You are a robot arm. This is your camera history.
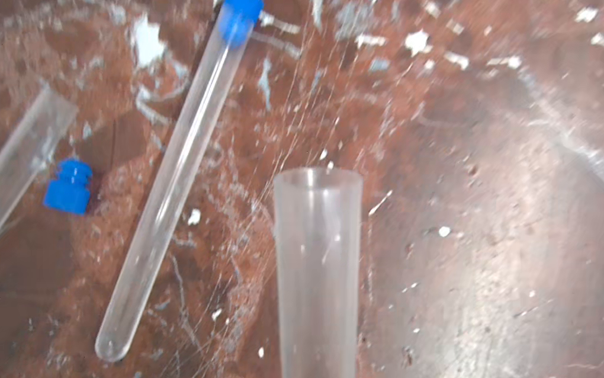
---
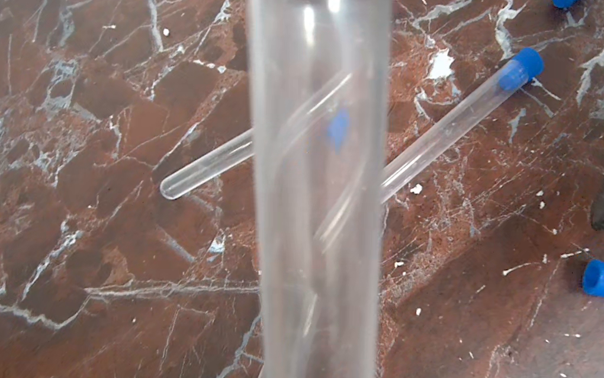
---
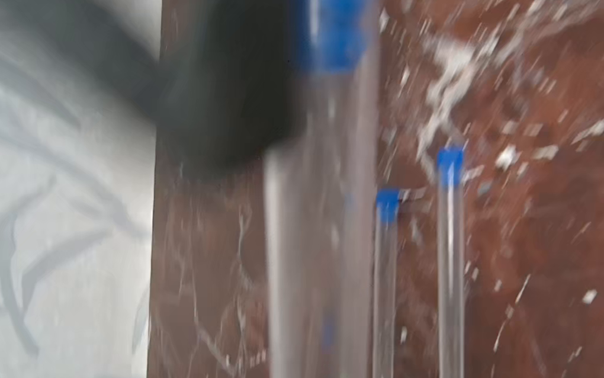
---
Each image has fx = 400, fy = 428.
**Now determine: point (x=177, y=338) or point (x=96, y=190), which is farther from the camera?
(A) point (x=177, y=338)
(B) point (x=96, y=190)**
(B) point (x=96, y=190)

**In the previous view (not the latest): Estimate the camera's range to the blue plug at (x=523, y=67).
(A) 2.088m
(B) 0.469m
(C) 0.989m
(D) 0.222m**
(D) 0.222m

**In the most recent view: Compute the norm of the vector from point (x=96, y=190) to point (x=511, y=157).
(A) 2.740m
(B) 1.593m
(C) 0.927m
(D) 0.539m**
(D) 0.539m

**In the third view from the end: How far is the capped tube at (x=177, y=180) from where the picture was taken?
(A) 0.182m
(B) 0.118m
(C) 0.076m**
(A) 0.182m

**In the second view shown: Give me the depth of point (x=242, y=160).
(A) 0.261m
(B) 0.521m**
(A) 0.261m

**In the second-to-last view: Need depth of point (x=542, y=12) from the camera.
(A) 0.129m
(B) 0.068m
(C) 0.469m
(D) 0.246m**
(D) 0.246m

